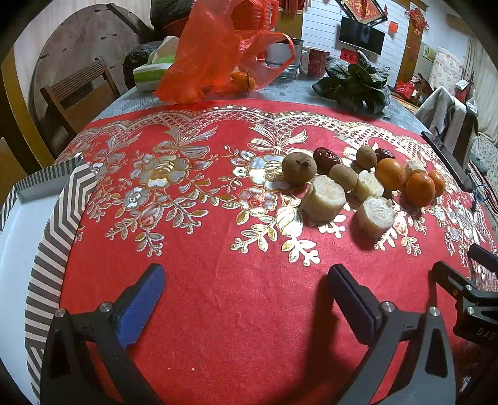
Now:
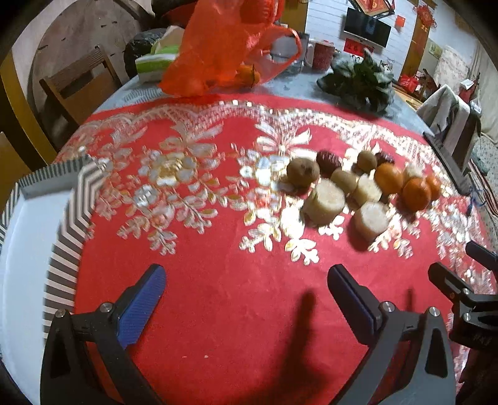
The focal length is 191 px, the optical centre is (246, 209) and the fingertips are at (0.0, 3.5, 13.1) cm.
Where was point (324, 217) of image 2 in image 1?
[323, 213]
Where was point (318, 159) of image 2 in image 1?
[315, 156]
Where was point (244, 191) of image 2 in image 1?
[237, 191]
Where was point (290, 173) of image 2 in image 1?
[285, 170]
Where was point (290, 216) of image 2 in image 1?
[287, 215]
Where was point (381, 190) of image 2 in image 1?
[383, 186]
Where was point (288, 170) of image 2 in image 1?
[283, 168]
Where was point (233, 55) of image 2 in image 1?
[226, 60]
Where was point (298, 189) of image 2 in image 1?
[294, 187]
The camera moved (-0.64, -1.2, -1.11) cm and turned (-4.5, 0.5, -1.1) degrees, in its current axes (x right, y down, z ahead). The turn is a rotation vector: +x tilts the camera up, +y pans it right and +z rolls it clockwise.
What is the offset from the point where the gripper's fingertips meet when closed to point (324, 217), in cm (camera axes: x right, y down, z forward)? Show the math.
Match in image 1: (323, 213)
Lens distortion: small
With the camera's turn undone = (323, 213) rotated by (4.5, -0.5, 1.1) degrees = (321, 199)
Shift in y = 199 − 217 = -18 px
Pixels from centre = 199 − 209 = -10 px
Depth = (focal length × move down − pixels from centre × move ahead) / shift = (191 × (-1.2) − (-10) × (-1.11)) / (-18) = (-229.2 − 11.1) / (-18) = -240.3 / (-18) = 13.4 cm
Right of the camera ≈ 5.7 cm
Down from the camera ≈ 0.6 cm
From the fingertips = (right, down, depth) − fingertips = (5.7, 0.6, 13.4) − (0.0, 3.5, 13.1) = (5.7, -2.9, 0.3) cm
Would closing now pinch that exact spot? no
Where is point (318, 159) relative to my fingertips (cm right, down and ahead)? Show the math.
Match in image 1: (315, 156)
Lens distortion: small
With the camera's turn undone = (315, 156) rotated by (4.5, -0.5, 1.1) degrees = (316, 141)
Shift in y = 141 − 159 = -18 px
Pixels from centre = 141 − 209 = -68 px
Depth = (focal length × move down − pixels from centre × move ahead) / shift = (191 × (-1.2) − (-68) × (-1.11)) / (-18) = (-229.2 − 75.48) / (-18) = -304.68 / (-18) = 16.9 cm
Right of the camera ≈ 6.8 cm
Down from the camera ≈ -4.7 cm
From the fingertips = (right, down, depth) − fingertips = (6.8, -4.7, 16.9) − (0.0, 3.5, 13.1) = (6.8, -8.2, 3.8) cm
Would closing now pinch that exact spot? no
